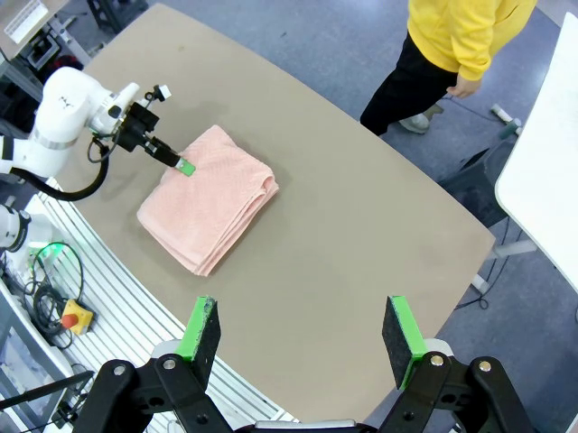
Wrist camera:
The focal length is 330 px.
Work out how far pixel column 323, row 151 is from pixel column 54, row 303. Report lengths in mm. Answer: 883 millimeters
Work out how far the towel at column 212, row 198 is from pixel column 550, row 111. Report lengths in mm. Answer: 997 millimeters
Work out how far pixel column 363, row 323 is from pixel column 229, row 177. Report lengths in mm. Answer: 407 millimeters
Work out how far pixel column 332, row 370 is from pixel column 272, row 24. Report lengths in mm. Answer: 1963 millimeters
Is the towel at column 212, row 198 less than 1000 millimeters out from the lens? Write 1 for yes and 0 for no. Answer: 1
